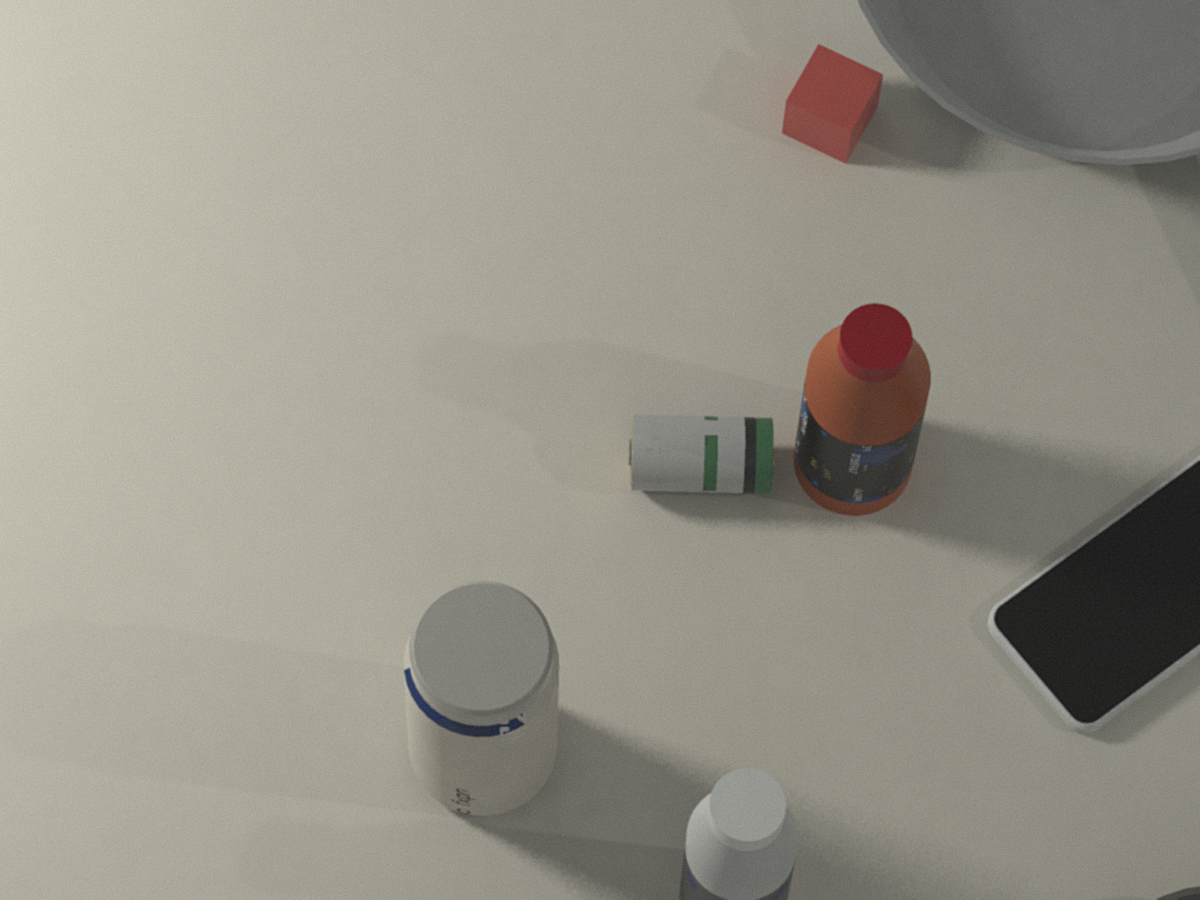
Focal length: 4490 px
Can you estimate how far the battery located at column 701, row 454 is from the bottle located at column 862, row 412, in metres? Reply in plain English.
The actual distance between the bottle located at column 862, row 412 and the battery located at column 701, row 454 is close to 0.10 metres.

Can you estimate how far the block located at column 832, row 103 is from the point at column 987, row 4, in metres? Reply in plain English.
The actual distance between the point at column 987, row 4 and the block located at column 832, row 103 is close to 0.10 metres.

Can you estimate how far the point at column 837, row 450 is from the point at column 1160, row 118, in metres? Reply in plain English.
The actual distance between the point at column 1160, row 118 and the point at column 837, row 450 is close to 0.25 metres.

